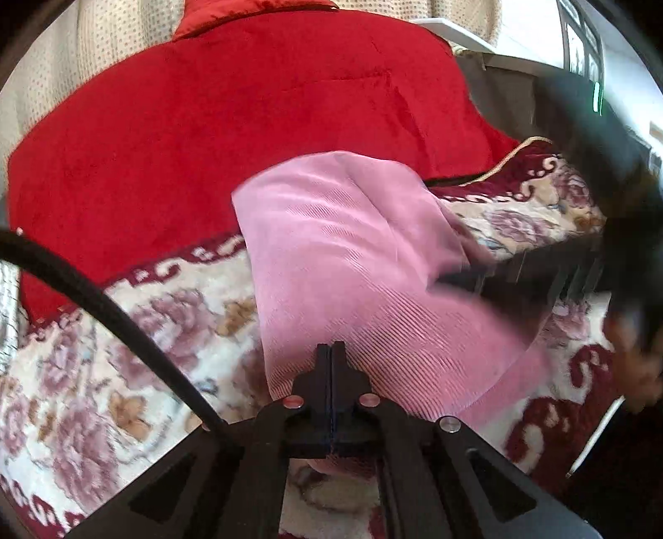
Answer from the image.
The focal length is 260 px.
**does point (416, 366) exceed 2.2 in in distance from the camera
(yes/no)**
Yes.

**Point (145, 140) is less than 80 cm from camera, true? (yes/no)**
Yes.

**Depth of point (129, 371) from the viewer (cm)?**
Estimated at 17.8 cm.

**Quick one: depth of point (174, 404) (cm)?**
Looks like 16.3 cm.

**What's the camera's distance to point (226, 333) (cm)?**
Depth: 21.9 cm.

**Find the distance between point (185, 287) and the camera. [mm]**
Approximately 272 mm.

